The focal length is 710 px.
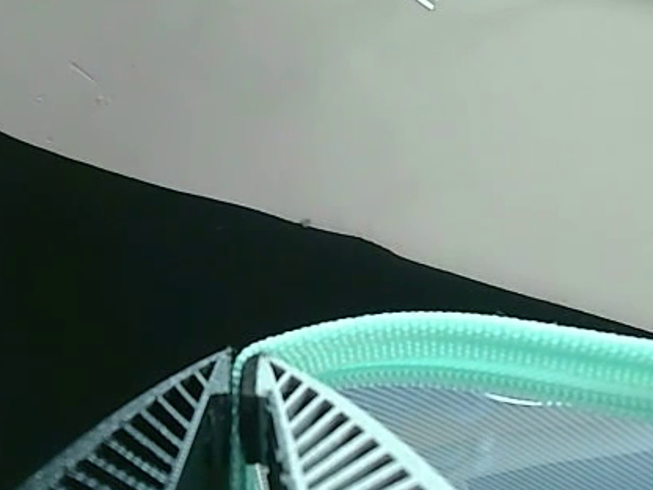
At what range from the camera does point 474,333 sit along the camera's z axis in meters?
0.164

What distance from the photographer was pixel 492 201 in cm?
60.6

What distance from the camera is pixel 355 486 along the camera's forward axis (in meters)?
0.096

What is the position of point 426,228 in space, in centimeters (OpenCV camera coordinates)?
(8.8, -1.4, 63.1)

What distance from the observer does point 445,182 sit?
2.009ft

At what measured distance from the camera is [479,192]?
606 millimetres

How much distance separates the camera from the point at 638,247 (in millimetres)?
583

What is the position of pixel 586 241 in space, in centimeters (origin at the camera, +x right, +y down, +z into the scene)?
(21.3, -0.3, 59.3)

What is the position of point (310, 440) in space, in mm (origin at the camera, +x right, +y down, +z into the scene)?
(-3, 30, 107)

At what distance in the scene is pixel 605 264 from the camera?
595mm

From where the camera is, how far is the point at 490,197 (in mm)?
605

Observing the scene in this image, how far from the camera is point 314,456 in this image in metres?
0.103
